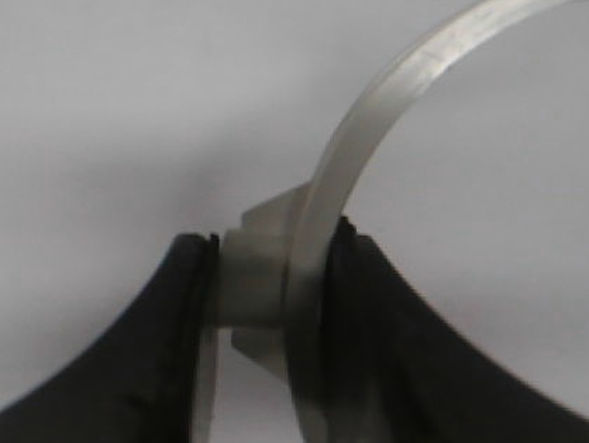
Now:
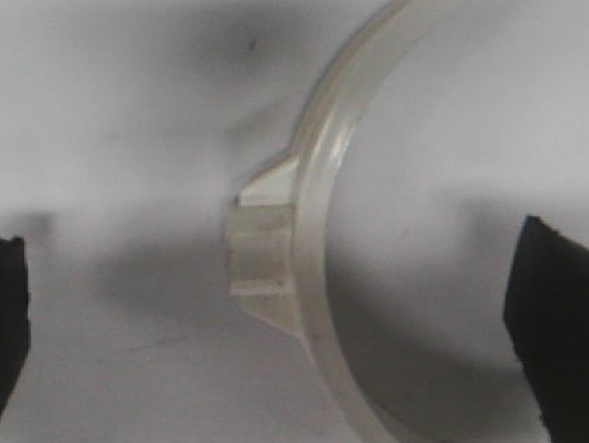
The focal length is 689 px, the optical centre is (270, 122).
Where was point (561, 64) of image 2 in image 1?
[581, 122]
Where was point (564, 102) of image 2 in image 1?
[584, 143]
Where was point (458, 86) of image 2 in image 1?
[526, 133]
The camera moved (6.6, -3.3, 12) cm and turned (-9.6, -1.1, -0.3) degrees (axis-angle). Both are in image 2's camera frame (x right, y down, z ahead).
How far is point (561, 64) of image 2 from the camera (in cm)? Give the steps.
Match in image 1: (581, 122)
Lens distortion: small
Without the rotation = (581, 122) rotated by (9.6, 1.1, 0.3) degrees = (602, 7)
Shift in y = 7 - 64 = -57 px
Pixels from centre = 7 - 122 = -115 px
Depth = (focal length · move down - pixels from centre · move ahead) / shift = (689 · (-3.3) - (-115) · 12) / (-57) = (-2273.7 - (-1380)) / (-57) = -893.7 / (-57) = 15.7 cm
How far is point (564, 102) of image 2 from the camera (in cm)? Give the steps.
Match in image 1: (584, 143)
Lens distortion: small
Without the rotation = (584, 143) rotated by (9.6, 1.1, 0.3) degrees = (603, 28)
Shift in y = 28 - 102 = -74 px
Pixels from centre = 28 - 122 = -94 px
Depth = (focal length · move down - pixels from centre · move ahead) / shift = (689 · (-3.3) - (-94) · 12) / (-74) = (-2273.7 - (-1128)) / (-74) = -1145.7 / (-74) = 15.5 cm
